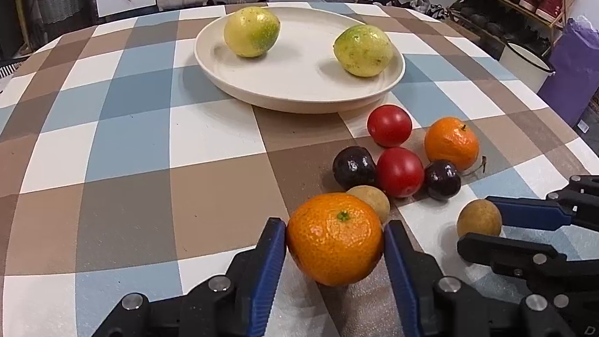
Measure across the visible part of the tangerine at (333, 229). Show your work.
Physical size ≈ 3.8 cm
Endpoints: (331, 193), (338, 285)
Size in pixels = sqrt((338 - 331)^2 + (285 - 193)^2) = 92 px
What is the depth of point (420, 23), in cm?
46.3
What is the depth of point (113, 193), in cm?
14.7
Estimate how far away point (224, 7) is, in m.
0.38
